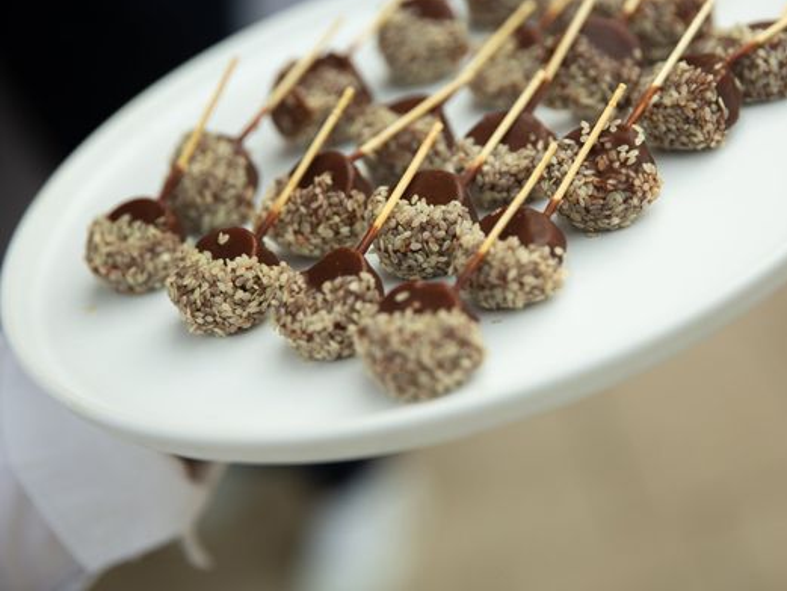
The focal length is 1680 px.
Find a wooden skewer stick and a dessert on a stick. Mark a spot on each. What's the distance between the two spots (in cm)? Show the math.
Wooden skewer stick: pixel (449, 85), depth ≈ 53.1 cm
Dessert on a stick: pixel (431, 327), depth ≈ 42.2 cm
Offset in the image plane ≈ 7.0 cm
Depth offset = 53.1 - 42.2 = 10.9 cm
Straight-line distance = sqrt(offset in the image plane^2 + depth offset^2) = sqrt(7.0^2 + 10.9^2) = 13.0 cm
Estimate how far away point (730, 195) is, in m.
0.459
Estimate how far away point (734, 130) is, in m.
0.489
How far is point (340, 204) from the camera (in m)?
0.485
